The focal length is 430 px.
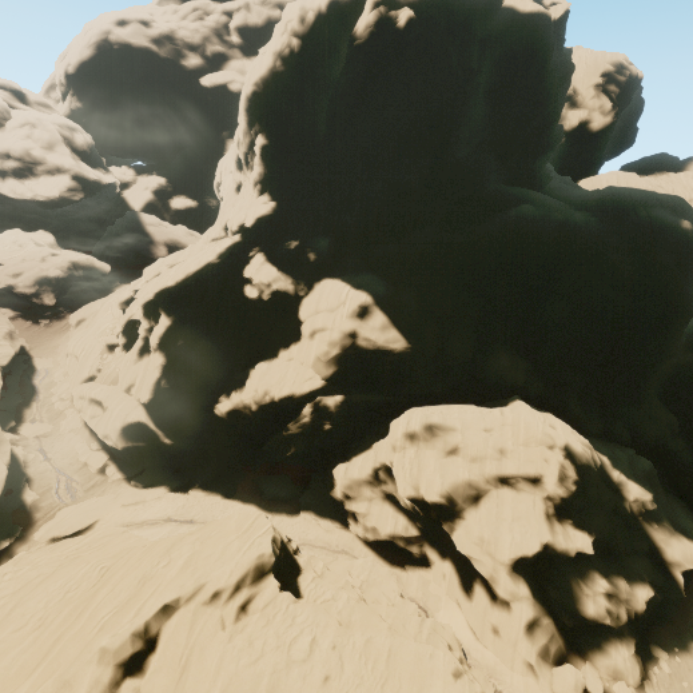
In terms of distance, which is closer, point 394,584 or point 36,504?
point 394,584

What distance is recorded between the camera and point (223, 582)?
1547 cm

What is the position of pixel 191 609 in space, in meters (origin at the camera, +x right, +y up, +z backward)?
(-5.18, -8.79, -14.91)

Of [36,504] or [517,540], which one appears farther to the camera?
[36,504]

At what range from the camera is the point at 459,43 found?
117 ft

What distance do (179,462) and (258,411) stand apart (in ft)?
36.4

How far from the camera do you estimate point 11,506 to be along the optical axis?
3403 centimetres

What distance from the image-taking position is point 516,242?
39971 millimetres

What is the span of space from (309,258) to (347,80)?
15.1 meters

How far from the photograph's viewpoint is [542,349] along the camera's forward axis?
37913 millimetres

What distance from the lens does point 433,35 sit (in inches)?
1341

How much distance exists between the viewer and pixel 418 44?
33647 millimetres

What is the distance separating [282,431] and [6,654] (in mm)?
21103

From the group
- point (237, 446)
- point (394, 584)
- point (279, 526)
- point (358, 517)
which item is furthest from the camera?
point (237, 446)

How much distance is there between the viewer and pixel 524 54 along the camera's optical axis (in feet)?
132

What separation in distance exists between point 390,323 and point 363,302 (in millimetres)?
2924

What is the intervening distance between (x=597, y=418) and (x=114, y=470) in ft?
143

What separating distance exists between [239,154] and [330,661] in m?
42.6

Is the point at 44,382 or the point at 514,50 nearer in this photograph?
the point at 514,50

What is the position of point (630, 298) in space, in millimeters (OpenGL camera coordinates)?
(24593, 4202, -36159)

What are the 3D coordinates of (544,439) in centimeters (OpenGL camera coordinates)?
(1298, -608, -2802)

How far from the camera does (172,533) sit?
110 feet

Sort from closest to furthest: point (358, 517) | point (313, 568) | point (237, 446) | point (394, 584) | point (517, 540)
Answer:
1. point (313, 568)
2. point (394, 584)
3. point (517, 540)
4. point (358, 517)
5. point (237, 446)
